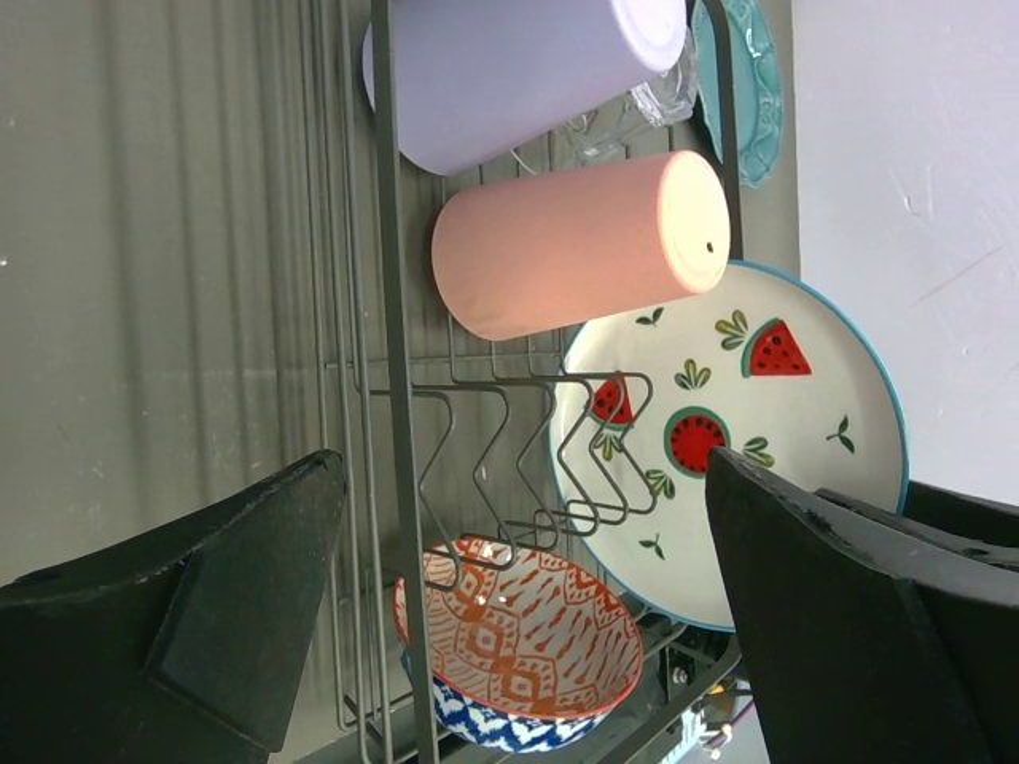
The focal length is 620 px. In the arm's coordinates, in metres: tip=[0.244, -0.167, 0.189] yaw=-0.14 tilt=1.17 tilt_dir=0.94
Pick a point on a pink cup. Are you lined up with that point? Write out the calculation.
Pink cup: pixel (553, 250)
Where the gripper would land if lowered straight down: (226, 449)
Error right in the picture ~ 0.097 m
Error up in the picture ~ 0.086 m
Picture right, in the arm's axes = (cos(yaw), sin(yaw)) = (cos(-0.14), sin(-0.14)) = (0.990, -0.140)
Picture up, in the arm's axes = (-sin(yaw), cos(yaw)) = (0.140, 0.990)
Move = error right * picture right + error up * picture up = 0.097 * (0.990, -0.140) + 0.086 * (0.140, 0.990) = (0.108, 0.072) m
Target = tip + move = (0.244, -0.167) + (0.108, 0.072) = (0.352, -0.095) m
Length of the move = sqrt(0.108**2 + 0.072**2) = 0.130 m
Lined up (within 0.02 m)? 0.130 >= 0.02, so no
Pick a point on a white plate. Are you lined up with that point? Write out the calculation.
White plate: pixel (755, 365)
Where the gripper would land if lowered straight down: (226, 449)
Error right in the picture ~ 0.219 m
Error up in the picture ~ 0.042 m
Picture right, in the arm's axes = (cos(yaw), sin(yaw)) = (cos(-0.14), sin(-0.14)) = (0.990, -0.140)
Picture up, in the arm's axes = (-sin(yaw), cos(yaw)) = (0.140, 0.990)
Move = error right * picture right + error up * picture up = 0.219 * (0.990, -0.140) + 0.042 * (0.140, 0.990) = (0.223, 0.011) m
Target = tip + move = (0.244, -0.167) + (0.223, 0.011) = (0.467, -0.156) m
Length of the move = sqrt(0.223**2 + 0.011**2) = 0.223 m
Lined up (within 0.02 m)? 0.223 >= 0.02, so no
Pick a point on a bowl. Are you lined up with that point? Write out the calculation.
Bowl: pixel (535, 651)
Where the gripper would land if lowered straight down: (226, 449)
Error right in the picture ~ 0.138 m
Error up in the picture ~ -0.108 m
Picture right, in the arm's axes = (cos(yaw), sin(yaw)) = (cos(-0.14), sin(-0.14)) = (0.990, -0.140)
Picture up, in the arm's axes = (-sin(yaw), cos(yaw)) = (0.140, 0.990)
Move = error right * picture right + error up * picture up = 0.138 * (0.990, -0.140) + (-0.108) * (0.140, 0.990) = (0.122, -0.126) m
Target = tip + move = (0.244, -0.167) + (0.122, -0.126) = (0.366, -0.293) m
Length of the move = sqrt(0.122**2 + (-0.126)**2) = 0.175 m
Lined up (within 0.02 m)? 0.175 >= 0.02, so no
